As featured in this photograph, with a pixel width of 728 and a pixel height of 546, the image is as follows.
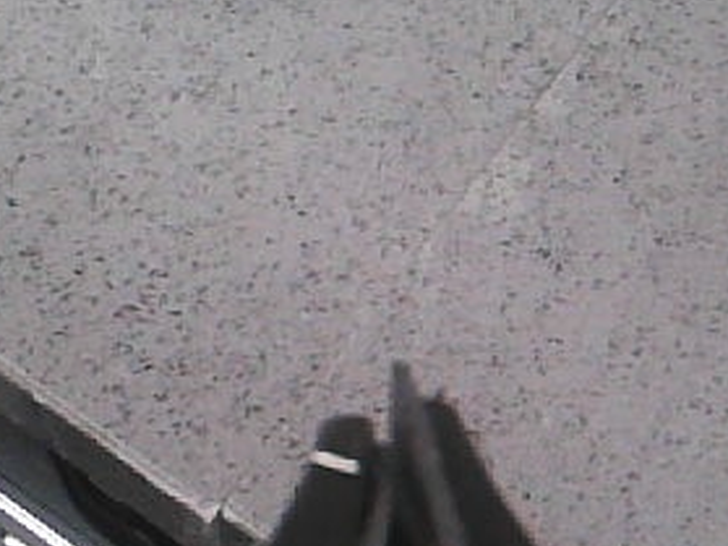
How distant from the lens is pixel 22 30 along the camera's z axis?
39.2 cm

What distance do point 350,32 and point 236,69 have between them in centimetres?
3.9

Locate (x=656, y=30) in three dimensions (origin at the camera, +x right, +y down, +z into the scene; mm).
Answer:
(94, -78, 410)

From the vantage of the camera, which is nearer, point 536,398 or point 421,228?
point 536,398

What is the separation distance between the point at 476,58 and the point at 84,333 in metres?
0.148

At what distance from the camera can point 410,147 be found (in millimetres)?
380

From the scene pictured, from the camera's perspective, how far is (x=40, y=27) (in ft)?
1.289

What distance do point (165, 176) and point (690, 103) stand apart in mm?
163

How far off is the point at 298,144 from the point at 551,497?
0.125 m

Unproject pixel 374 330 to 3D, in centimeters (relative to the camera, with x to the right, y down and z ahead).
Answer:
(0.3, 1.5, 35.0)

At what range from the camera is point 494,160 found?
1.249 feet

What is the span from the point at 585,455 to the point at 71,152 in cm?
16.7

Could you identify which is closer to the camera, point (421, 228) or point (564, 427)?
point (564, 427)

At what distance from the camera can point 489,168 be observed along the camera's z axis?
379 millimetres

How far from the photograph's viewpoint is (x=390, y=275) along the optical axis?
359mm

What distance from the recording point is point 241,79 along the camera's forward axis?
1.275 feet

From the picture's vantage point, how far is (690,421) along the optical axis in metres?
0.344

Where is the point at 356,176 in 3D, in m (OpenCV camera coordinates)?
(-0.002, -0.028, 0.374)

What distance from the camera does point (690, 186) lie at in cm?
38.1

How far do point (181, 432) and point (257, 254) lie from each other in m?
0.055
